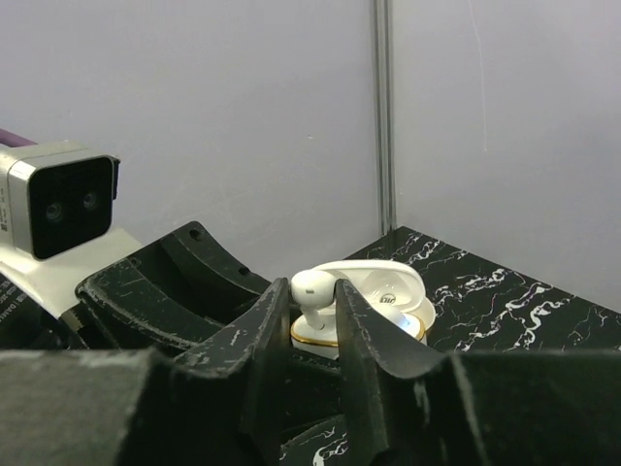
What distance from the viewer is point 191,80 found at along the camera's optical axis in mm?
577

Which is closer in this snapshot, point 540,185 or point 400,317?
point 400,317

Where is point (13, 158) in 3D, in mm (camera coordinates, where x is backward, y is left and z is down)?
(-145, 116, -30)

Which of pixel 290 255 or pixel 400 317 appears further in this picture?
pixel 290 255

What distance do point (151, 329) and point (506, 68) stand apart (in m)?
0.668

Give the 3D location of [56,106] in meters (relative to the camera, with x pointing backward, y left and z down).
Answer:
(-0.488, 0.335, -0.170)

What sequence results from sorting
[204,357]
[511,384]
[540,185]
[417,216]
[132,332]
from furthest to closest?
[417,216]
[540,185]
[132,332]
[204,357]
[511,384]

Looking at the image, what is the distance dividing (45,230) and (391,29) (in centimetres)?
76.0

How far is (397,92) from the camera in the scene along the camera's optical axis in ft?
2.616

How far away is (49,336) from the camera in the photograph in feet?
0.647

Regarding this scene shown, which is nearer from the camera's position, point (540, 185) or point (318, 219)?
point (540, 185)

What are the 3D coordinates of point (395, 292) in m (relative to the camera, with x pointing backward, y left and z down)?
(-0.154, -0.033, 0.022)

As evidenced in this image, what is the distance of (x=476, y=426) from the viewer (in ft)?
0.099

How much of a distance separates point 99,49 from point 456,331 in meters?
0.674

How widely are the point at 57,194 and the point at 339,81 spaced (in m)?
0.669

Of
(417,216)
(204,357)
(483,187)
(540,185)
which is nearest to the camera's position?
(204,357)

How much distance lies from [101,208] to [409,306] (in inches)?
5.83

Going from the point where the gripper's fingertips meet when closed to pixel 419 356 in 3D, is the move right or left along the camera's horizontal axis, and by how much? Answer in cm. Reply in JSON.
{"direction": "right", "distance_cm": 2.2}

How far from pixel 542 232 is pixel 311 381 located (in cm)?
67.0

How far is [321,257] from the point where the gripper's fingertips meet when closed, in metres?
0.726

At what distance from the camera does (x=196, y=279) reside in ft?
0.617

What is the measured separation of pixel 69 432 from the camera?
1.18 inches

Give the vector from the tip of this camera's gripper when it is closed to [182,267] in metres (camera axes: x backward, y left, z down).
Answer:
(-0.040, 0.064, -0.004)

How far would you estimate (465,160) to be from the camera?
0.737 m

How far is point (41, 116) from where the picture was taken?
482 millimetres

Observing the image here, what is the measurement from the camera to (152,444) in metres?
0.039

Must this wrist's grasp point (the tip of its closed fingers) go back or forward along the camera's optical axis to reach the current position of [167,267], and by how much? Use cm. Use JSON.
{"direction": "forward", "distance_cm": 3.8}
